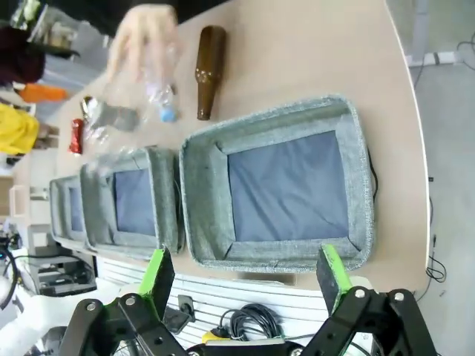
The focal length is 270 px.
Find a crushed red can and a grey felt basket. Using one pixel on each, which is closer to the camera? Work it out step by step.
Crushed red can: pixel (78, 122), depth: about 79.7 cm
Grey felt basket: pixel (276, 179), depth: about 43.8 cm
Depths: 43.8 < 79.7
Closer: grey felt basket
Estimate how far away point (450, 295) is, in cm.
86.0
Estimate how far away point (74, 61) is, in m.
1.759
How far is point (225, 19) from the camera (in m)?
0.515
